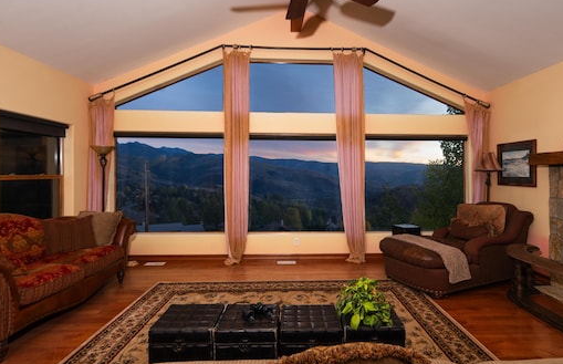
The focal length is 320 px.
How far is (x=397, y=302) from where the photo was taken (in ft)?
10.9

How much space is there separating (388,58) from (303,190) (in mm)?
2651

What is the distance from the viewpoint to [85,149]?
16.7 feet

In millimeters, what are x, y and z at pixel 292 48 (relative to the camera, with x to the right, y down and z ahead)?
(198, -2192, 5273)

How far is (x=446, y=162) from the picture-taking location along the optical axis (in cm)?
540

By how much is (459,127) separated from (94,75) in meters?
5.84

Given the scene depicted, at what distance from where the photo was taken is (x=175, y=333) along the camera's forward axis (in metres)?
2.06

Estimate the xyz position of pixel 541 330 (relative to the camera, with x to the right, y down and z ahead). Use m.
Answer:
(2.27, 1.29, 2.62)

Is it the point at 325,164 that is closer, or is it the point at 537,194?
the point at 537,194

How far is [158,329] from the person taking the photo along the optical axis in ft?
6.85

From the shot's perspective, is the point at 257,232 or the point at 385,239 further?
the point at 257,232

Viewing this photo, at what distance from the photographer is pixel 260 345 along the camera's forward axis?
2047mm

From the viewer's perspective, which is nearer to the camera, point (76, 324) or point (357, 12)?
point (76, 324)

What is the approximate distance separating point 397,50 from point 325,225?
10.2 feet

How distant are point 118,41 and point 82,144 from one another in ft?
5.49

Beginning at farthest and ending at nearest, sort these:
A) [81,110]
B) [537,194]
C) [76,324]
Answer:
[81,110] → [537,194] → [76,324]

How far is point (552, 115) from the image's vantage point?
3.79 meters

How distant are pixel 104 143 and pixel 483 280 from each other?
18.3ft

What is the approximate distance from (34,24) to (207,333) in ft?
12.0

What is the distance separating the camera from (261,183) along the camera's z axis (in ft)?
18.1

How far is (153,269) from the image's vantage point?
4.74 meters

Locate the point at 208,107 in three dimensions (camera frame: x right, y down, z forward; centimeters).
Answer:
(-118, -121, 535)

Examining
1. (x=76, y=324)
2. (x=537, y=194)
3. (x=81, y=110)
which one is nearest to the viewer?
(x=76, y=324)
